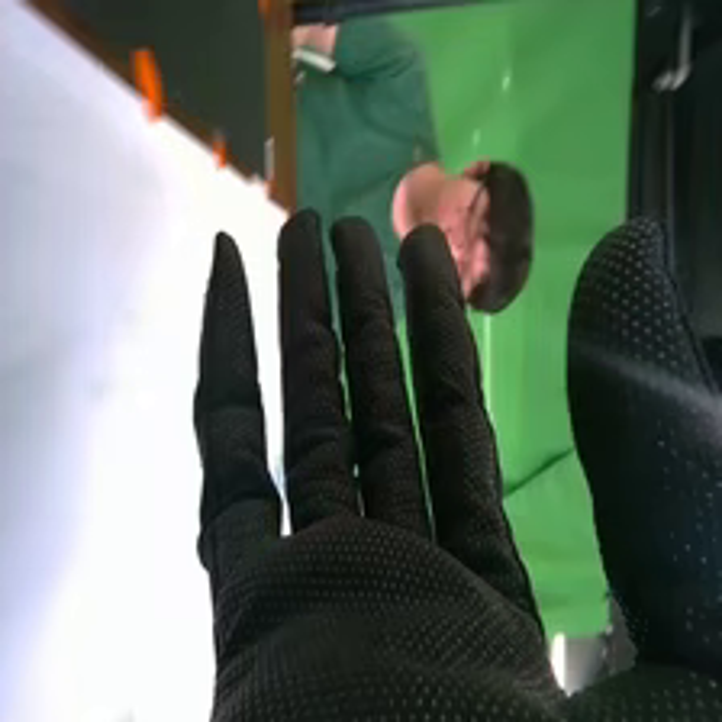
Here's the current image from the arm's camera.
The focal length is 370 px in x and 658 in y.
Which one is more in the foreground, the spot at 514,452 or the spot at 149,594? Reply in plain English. The spot at 149,594, it seems.
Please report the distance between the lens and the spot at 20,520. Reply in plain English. I'd say 0.4 ft.
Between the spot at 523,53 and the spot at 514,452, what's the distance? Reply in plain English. That's roughly 2.9 ft.
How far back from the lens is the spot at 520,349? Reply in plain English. About 4.9 ft from the camera.
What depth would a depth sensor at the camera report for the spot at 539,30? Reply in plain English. It's about 4.4 ft away.
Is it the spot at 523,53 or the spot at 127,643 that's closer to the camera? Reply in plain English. The spot at 127,643 is closer.
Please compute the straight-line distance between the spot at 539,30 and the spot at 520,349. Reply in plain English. 2.3 ft or so.
